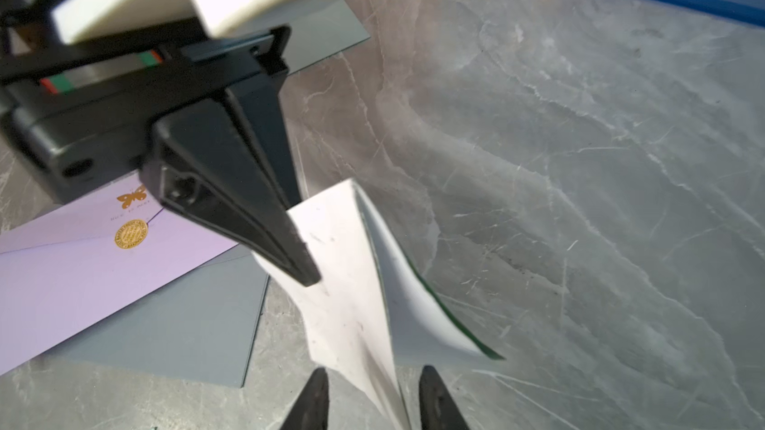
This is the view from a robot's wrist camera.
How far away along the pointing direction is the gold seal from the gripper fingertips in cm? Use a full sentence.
In the gripper's forward direction, the gap from the tips to the gold seal measures 15.2 cm.
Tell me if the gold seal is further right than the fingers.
Nope.
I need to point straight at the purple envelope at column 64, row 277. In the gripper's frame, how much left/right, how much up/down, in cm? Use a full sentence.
In the tool frame, pointing the fingers straight at the purple envelope at column 64, row 277 calls for a shift of 24.2 cm to the left and 6.1 cm down.
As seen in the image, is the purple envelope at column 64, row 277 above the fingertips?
Yep.
